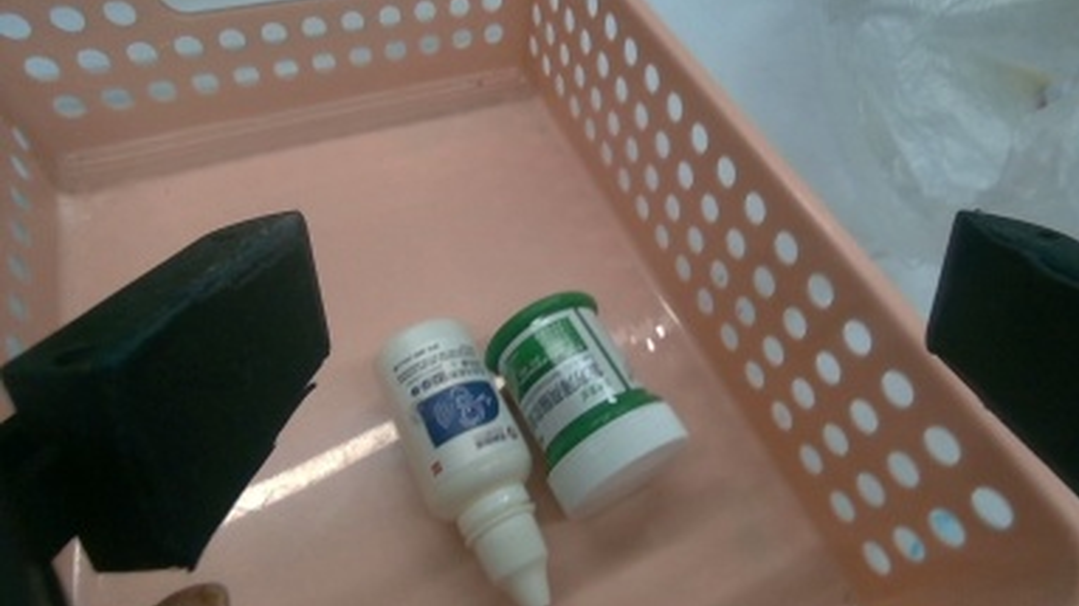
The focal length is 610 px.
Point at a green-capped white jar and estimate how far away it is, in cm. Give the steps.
Location: (587, 398)
Edges: (521, 314), (633, 482)
Apparent size = √((633 - 521)² + (482 - 314)²) = 202 px
Real size ≈ 5.7 cm
Distance = focal length × real size / apparent size = 610 × 5.7 / 202 = 17.2 cm
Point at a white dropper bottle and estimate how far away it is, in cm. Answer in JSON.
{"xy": [460, 446], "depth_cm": 16.0}
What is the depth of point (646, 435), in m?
0.159
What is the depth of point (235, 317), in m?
0.066
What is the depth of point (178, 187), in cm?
23.4
